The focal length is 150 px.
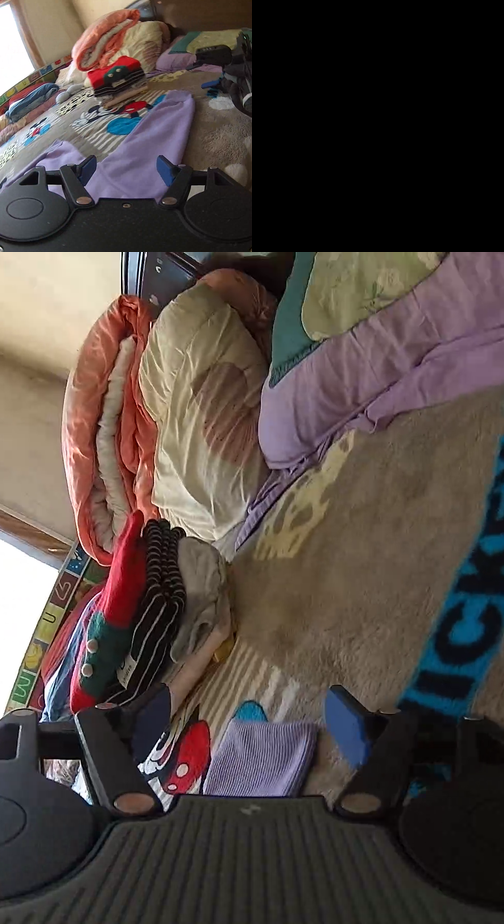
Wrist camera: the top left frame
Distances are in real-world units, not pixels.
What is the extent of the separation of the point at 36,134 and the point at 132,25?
86.5 cm

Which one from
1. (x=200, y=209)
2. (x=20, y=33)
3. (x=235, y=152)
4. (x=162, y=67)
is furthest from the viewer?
(x=20, y=33)

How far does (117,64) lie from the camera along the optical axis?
1.647 ft

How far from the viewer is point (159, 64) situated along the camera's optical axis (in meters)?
0.658

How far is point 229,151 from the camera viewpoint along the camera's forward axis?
0.181m

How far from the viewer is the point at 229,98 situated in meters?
0.281

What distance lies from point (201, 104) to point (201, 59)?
0.352 feet

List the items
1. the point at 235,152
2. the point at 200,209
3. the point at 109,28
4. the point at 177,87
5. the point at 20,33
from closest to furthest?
1. the point at 200,209
2. the point at 235,152
3. the point at 177,87
4. the point at 109,28
5. the point at 20,33

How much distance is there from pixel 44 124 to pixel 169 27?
1005 millimetres

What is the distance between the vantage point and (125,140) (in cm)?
29.2

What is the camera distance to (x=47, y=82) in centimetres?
147.9

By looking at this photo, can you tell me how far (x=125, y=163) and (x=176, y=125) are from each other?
11.8cm

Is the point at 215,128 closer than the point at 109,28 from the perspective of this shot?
Yes

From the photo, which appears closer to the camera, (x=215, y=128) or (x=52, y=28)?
(x=215, y=128)

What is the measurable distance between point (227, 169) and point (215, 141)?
0.059m

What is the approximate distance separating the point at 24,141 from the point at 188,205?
82.1cm

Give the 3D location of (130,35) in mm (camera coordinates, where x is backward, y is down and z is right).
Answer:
(-760, -554, 27)

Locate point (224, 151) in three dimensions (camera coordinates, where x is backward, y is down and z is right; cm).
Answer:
(-18.6, 4.0, 15.5)

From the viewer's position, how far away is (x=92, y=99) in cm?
68.9

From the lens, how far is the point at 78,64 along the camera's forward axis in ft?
2.747

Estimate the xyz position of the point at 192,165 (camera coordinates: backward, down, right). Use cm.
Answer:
(-19.6, 5.9, 9.9)

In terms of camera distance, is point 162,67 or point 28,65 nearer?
point 162,67

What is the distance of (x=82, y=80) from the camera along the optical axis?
3.947 feet
